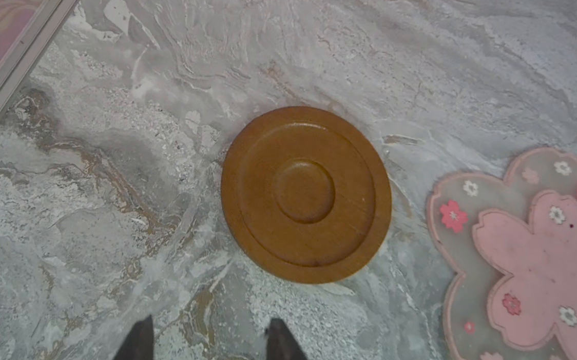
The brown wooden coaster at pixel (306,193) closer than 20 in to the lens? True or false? True
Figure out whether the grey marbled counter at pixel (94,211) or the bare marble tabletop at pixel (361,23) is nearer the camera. I'd say the grey marbled counter.
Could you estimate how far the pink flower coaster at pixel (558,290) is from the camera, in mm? 262 mm.
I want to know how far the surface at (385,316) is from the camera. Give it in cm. 23.8 cm or so.
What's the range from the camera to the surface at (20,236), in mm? Maybe 201 mm.
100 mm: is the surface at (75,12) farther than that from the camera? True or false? True
